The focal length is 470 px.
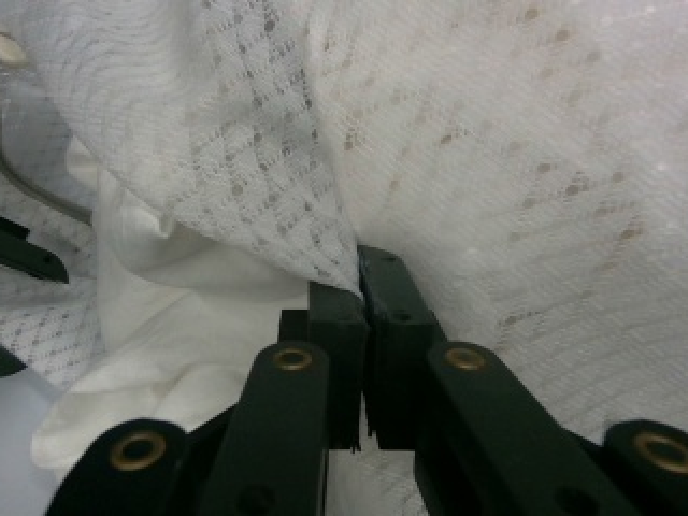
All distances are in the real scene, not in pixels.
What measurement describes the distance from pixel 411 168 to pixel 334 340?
2.33 inches

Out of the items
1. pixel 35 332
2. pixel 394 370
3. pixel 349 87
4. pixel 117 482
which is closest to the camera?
pixel 117 482

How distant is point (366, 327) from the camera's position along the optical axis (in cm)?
7.9

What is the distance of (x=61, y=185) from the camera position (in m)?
0.196

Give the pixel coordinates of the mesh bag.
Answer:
(499,162)

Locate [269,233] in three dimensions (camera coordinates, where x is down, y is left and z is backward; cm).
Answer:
(-0.5, 1.5, -9.2)

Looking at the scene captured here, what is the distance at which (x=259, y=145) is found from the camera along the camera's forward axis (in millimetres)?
91

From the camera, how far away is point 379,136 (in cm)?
11.7

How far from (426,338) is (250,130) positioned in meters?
0.052

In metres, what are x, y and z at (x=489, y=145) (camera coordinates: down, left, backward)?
(-0.028, -0.036, -0.118)

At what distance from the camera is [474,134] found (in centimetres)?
11.8

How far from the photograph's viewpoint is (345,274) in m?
0.092

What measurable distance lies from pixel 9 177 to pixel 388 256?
181 millimetres

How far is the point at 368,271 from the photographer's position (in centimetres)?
9.4

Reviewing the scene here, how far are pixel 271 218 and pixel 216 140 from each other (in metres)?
0.019

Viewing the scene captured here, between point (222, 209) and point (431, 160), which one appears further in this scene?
point (431, 160)

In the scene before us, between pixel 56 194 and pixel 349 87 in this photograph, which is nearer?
pixel 349 87

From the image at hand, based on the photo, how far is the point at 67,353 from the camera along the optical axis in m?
0.175
